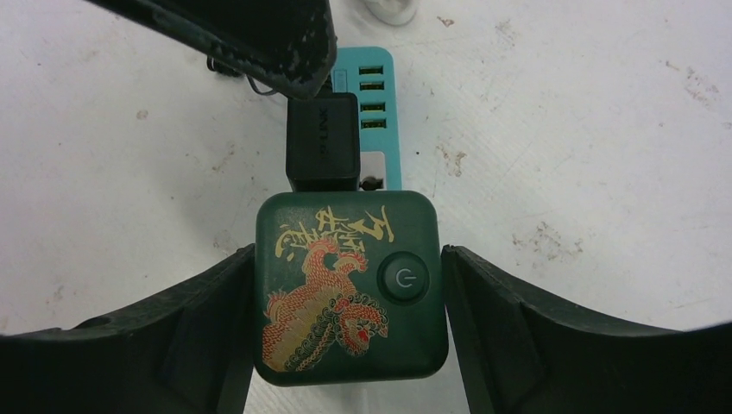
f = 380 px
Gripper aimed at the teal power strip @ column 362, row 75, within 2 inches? yes
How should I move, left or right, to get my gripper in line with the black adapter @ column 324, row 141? It's left for the black adapter @ column 324, row 141.
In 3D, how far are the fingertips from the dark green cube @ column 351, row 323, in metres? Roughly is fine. 0.05 metres.
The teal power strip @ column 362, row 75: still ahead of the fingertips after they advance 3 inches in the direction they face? yes
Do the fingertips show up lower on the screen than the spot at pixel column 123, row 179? Yes.
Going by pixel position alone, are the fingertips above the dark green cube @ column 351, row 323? Yes.
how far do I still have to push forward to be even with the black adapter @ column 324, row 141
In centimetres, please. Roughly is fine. Roughly 2 centimetres.
